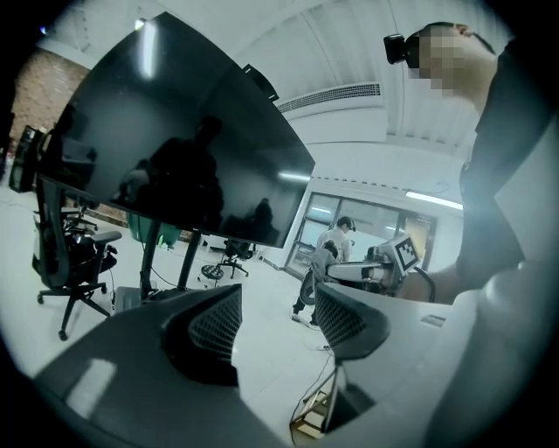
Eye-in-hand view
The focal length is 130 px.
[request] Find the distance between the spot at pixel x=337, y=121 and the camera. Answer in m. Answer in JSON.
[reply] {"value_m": 1.387}
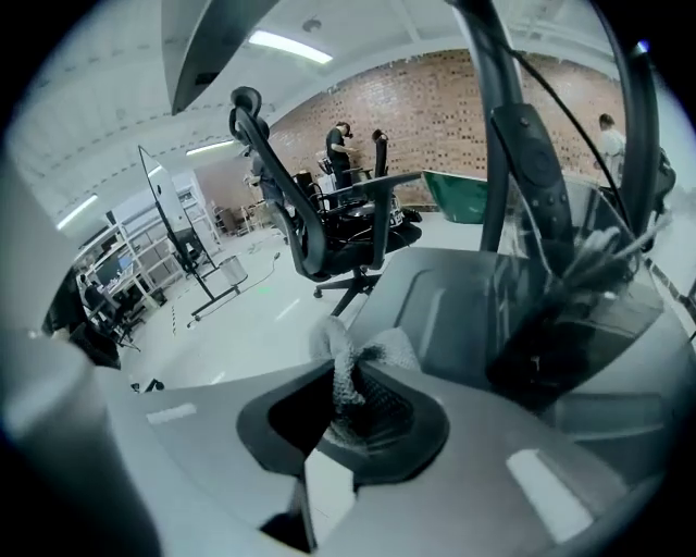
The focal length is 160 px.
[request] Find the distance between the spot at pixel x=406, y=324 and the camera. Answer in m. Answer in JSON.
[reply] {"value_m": 0.136}
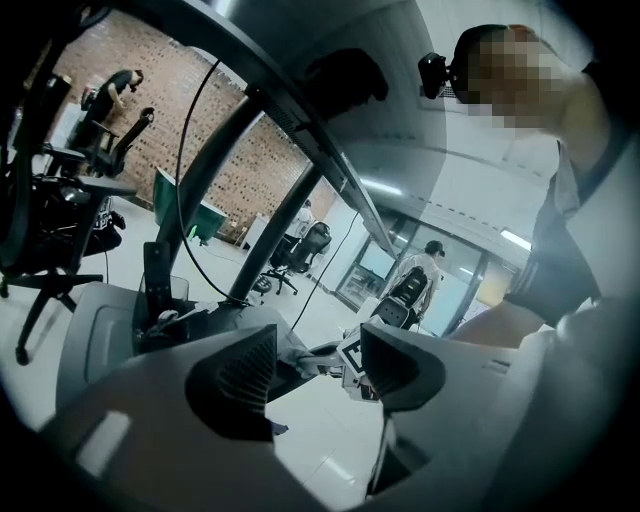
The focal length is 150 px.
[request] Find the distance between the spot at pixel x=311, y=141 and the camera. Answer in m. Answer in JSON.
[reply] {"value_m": 0.183}
